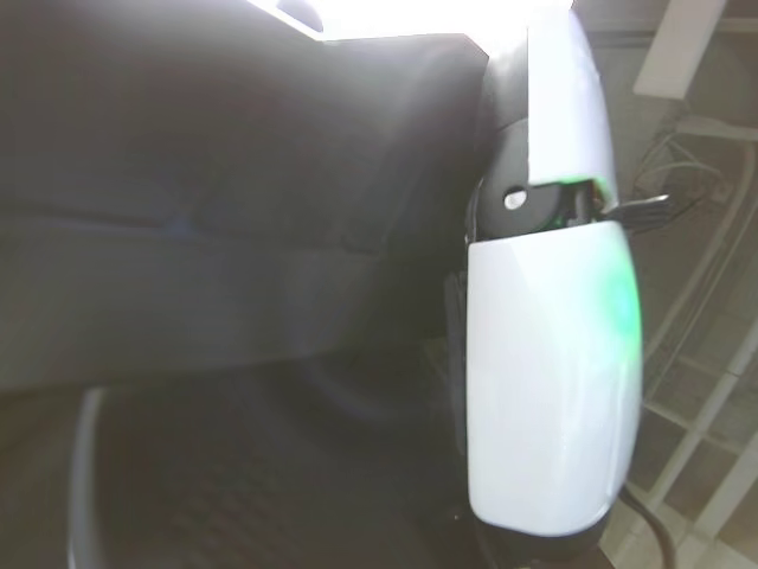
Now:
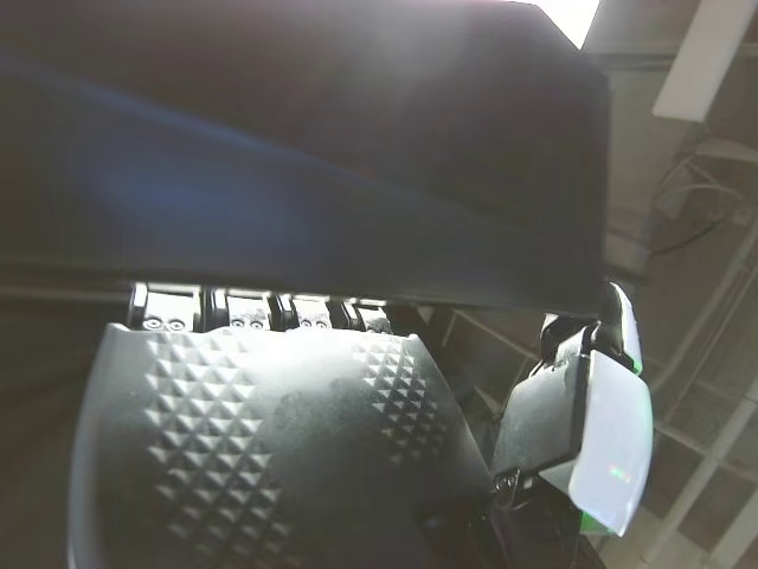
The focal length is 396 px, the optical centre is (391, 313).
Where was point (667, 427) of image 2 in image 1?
[651, 402]
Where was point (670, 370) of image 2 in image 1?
[653, 347]
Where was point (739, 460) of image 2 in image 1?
[721, 433]
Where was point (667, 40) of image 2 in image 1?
[646, 16]
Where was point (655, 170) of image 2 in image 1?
[636, 149]
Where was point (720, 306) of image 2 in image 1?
[701, 283]
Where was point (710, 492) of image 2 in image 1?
[693, 464]
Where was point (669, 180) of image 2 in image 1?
[650, 159]
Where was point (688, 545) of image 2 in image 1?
[673, 516]
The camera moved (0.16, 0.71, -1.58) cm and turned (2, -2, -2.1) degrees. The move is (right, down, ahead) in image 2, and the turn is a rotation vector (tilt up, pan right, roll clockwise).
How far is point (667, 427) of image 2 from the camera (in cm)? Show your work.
Match in image 1: (651, 402)
Lens distortion: small
Without the rotation = (651, 402) rotated by (-2, 2, 2.1) degrees = (670, 429)
Disparity in x = 670 - 667 = 3 px, too small to triangulate
Estimated depth ≈ 207.9 cm
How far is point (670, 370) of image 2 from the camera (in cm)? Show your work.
Match in image 1: (653, 347)
Lens distortion: small
Without the rotation = (653, 347) rotated by (-2, 2, 2.1) degrees = (673, 372)
Disparity in x = 673 - 670 = 3 px, too small to triangulate
Estimated depth ≈ 196.3 cm
